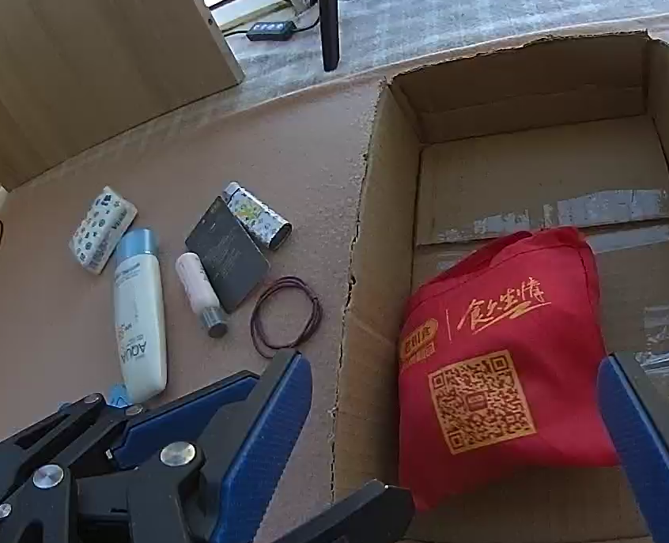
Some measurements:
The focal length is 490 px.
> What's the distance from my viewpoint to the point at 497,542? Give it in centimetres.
20
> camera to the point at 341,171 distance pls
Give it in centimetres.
35
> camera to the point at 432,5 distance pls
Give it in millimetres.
402
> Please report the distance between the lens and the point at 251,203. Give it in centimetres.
36
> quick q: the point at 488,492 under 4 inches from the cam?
no
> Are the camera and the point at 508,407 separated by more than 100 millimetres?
yes
